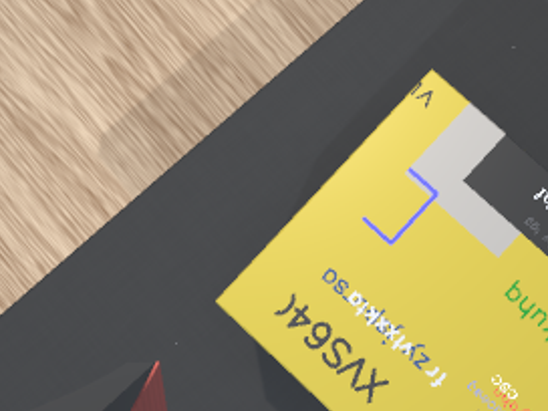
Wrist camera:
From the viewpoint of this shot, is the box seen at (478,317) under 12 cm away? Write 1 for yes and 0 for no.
0

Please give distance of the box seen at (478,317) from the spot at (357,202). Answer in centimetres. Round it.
Around 7 cm.

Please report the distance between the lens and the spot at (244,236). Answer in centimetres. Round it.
Around 33 cm.

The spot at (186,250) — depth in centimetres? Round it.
Around 33 cm.

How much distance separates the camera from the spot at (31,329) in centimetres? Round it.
Around 34 cm.

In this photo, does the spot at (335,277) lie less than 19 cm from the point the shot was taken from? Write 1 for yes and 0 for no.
0

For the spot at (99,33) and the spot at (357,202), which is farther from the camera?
The spot at (99,33).

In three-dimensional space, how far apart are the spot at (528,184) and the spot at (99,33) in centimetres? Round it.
Around 102 cm.

